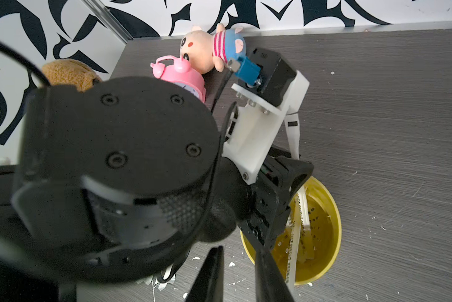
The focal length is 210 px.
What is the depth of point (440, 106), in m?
0.374
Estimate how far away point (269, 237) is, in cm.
17.1
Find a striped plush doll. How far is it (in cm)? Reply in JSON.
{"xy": [209, 50], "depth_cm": 50.2}
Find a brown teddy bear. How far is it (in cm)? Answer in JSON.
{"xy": [63, 71], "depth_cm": 44.2}
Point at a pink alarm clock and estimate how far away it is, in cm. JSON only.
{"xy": [180, 74], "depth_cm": 46.5}
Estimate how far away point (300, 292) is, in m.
0.066
